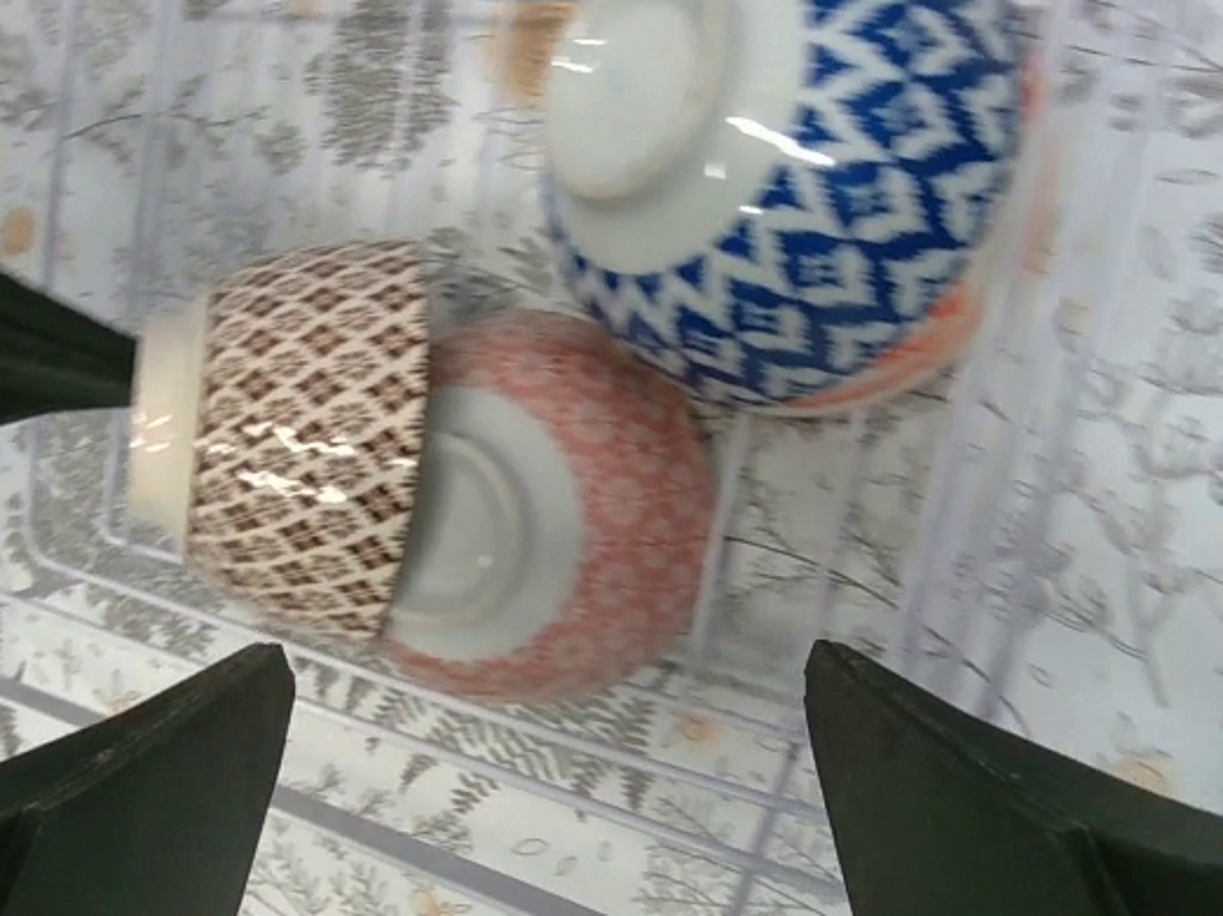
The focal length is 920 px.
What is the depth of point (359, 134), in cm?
31.1
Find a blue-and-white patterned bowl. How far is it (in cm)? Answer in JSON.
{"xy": [858, 188], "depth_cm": 17.4}
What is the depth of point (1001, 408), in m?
0.242
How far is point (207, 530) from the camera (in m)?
0.216
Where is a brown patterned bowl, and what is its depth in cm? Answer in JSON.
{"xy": [308, 432], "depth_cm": 20.4}
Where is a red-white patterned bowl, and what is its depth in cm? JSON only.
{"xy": [624, 488], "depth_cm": 22.6}
